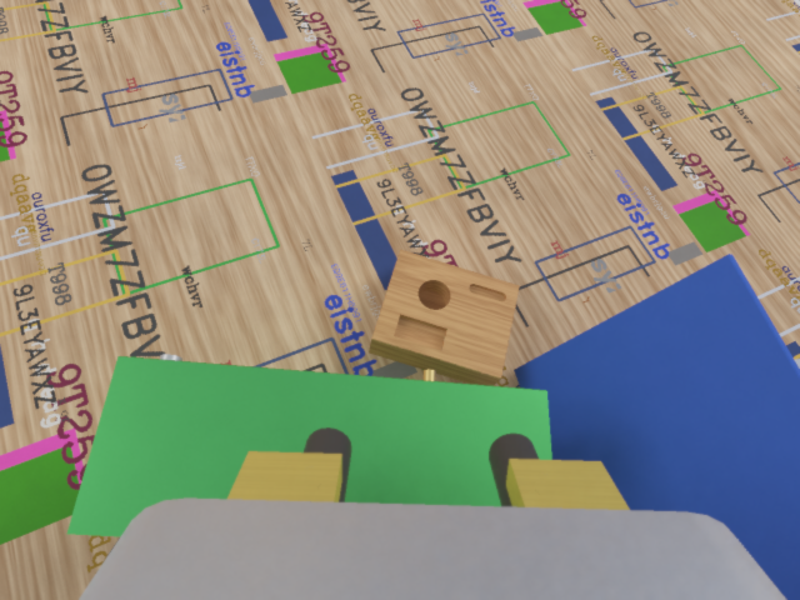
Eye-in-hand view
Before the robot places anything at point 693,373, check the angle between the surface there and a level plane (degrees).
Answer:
approximately 68 degrees
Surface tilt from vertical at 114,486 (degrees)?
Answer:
approximately 90 degrees
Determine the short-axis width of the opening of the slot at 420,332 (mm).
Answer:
approximately 16 millimeters
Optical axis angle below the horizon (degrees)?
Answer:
approximately 65 degrees
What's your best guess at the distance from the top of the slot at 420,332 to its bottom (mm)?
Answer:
approximately 5 millimeters
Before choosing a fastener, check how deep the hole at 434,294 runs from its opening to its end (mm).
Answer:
approximately 17 millimeters
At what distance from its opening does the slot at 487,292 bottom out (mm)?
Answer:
approximately 3 millimeters
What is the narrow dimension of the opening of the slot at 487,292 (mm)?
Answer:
approximately 7 millimeters
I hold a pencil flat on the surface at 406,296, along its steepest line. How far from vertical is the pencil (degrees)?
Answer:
approximately 90 degrees
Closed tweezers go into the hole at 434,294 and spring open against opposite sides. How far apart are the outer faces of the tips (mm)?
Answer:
approximately 22 millimeters
